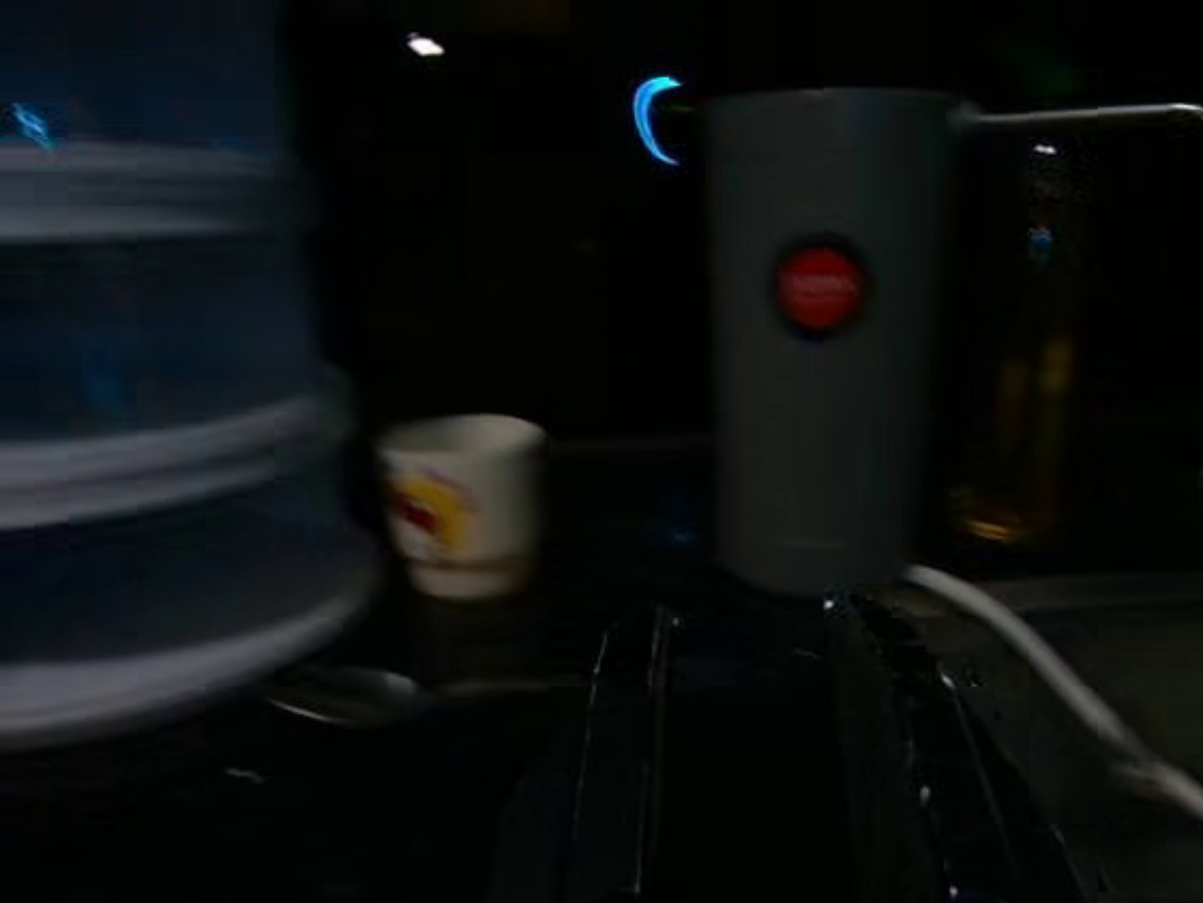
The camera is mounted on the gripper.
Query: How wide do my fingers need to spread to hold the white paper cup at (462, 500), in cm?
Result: Approximately 8.1 centimetres.
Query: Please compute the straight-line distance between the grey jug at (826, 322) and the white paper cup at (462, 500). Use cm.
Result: Roughly 20.1 centimetres.
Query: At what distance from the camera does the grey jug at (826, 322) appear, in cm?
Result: Depth: 41.6 centimetres.
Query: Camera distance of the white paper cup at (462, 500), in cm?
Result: I'd estimate 44.8 centimetres.
